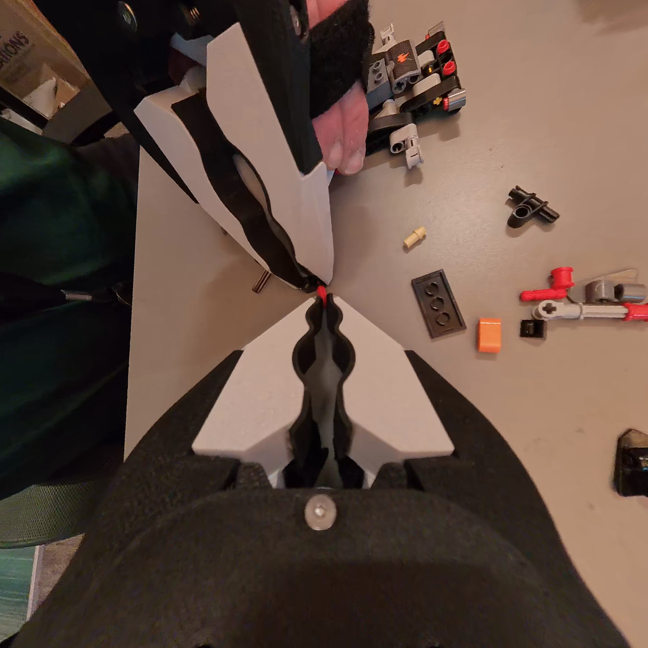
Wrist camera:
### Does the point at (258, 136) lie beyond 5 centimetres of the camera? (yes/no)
yes

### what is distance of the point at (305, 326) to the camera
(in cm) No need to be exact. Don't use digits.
eleven centimetres

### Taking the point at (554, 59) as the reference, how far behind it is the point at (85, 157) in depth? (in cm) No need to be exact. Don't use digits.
twelve centimetres

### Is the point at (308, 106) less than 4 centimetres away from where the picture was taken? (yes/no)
no

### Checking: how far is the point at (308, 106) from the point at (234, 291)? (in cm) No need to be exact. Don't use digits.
twelve centimetres

